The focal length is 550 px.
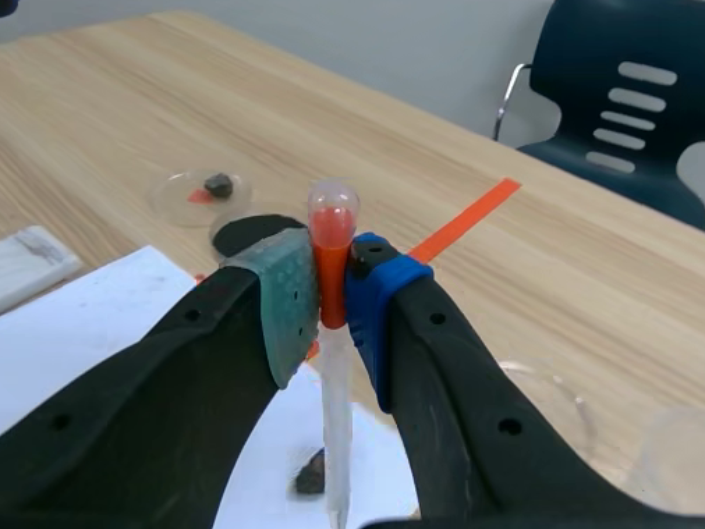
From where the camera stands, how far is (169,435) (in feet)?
0.251

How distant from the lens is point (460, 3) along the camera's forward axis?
110.3cm

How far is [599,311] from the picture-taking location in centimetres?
43.6

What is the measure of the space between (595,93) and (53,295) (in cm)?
105.9

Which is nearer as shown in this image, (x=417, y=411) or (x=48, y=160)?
(x=417, y=411)

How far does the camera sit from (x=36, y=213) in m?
0.485

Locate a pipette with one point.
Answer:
(333, 441)

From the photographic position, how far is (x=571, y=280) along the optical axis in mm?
462

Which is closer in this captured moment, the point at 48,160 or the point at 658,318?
the point at 658,318

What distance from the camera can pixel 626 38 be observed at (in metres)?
1.003

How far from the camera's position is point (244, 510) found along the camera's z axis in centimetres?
30.5

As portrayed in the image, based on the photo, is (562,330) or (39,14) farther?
(39,14)

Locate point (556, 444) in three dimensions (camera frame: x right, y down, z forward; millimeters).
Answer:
(24, 21, 63)

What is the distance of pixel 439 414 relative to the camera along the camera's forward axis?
0.074 meters

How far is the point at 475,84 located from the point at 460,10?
0.172 metres

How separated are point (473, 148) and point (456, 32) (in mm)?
644

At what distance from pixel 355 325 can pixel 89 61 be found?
0.760 m

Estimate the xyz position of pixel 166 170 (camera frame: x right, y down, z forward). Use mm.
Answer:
(-184, -94, 549)
